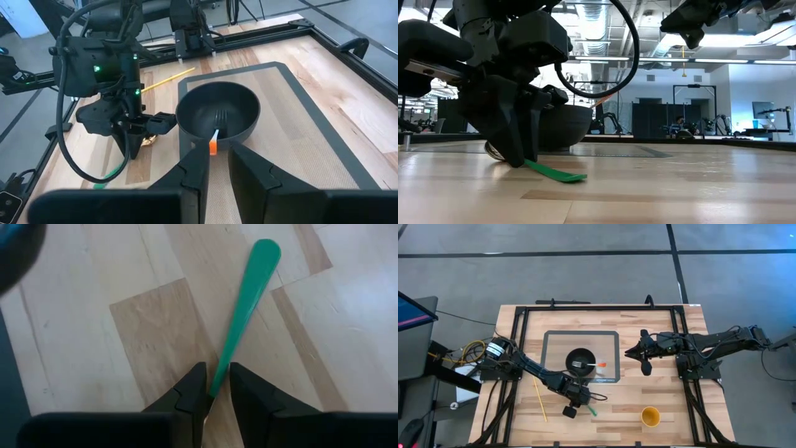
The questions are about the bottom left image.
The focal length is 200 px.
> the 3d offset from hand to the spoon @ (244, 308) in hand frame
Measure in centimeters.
The arm brings its fingertips to the spoon @ (244, 308) by translating the gripper 1.3 centimetres right, 3.4 centimetres up and 0.8 centimetres forward.
